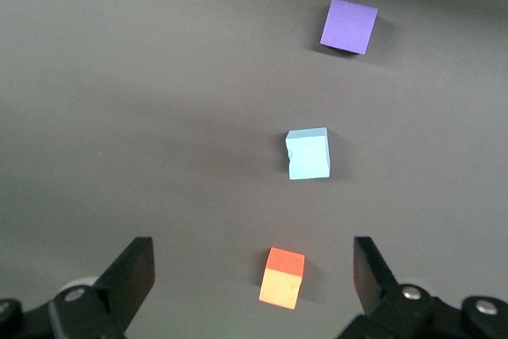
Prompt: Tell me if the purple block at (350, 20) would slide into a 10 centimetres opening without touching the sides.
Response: yes

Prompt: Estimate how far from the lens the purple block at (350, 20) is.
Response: about 44.9 centimetres

